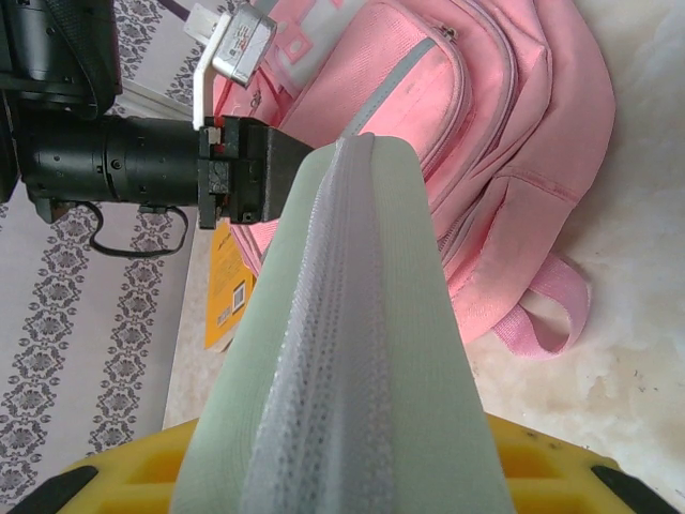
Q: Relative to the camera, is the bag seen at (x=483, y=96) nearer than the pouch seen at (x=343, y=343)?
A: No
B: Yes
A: A
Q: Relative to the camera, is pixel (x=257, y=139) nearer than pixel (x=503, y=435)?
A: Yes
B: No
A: B
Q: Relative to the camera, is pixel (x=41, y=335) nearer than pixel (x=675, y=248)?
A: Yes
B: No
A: B
